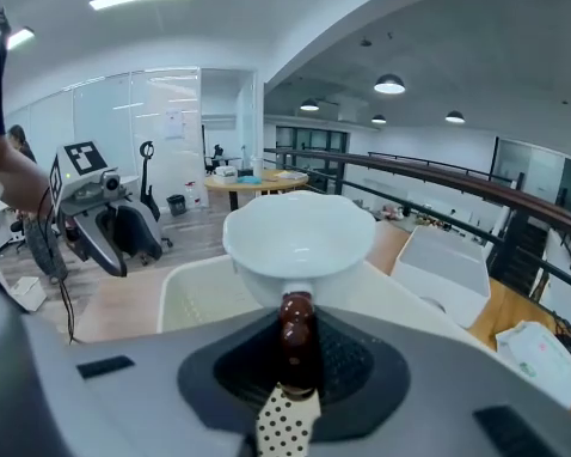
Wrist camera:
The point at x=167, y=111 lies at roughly 225.6 cm from the camera.
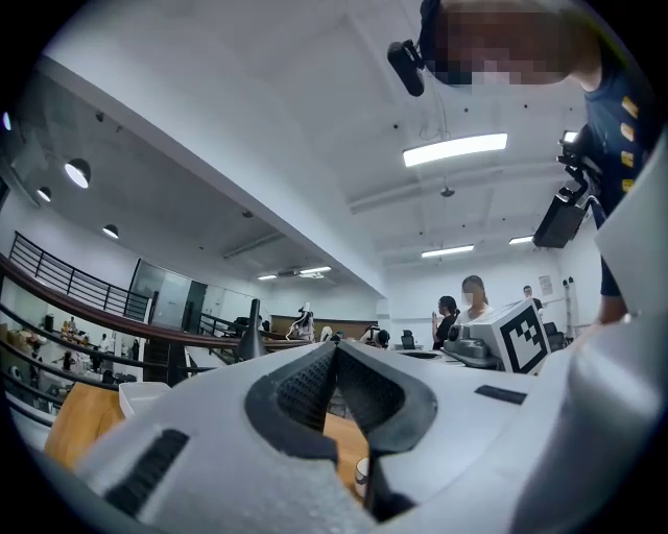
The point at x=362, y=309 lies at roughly 499.6 cm from the camera.
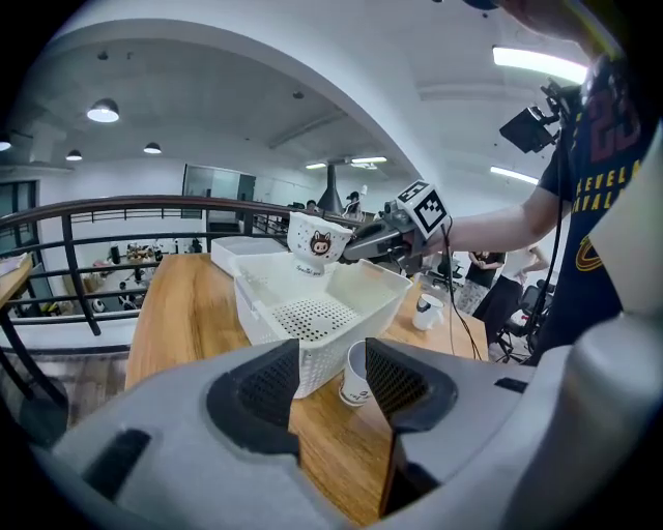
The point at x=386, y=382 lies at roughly 6.9 cm from the camera.
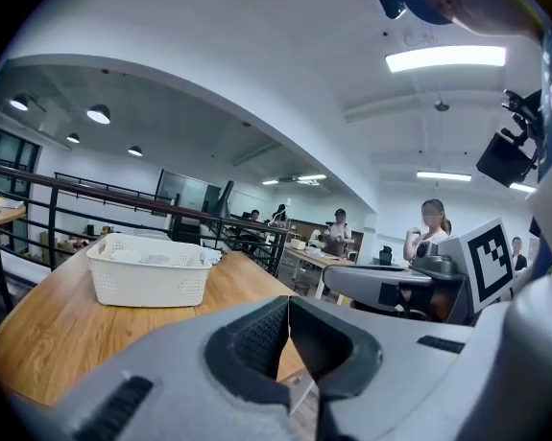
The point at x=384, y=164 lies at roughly 313.4 cm from the camera.
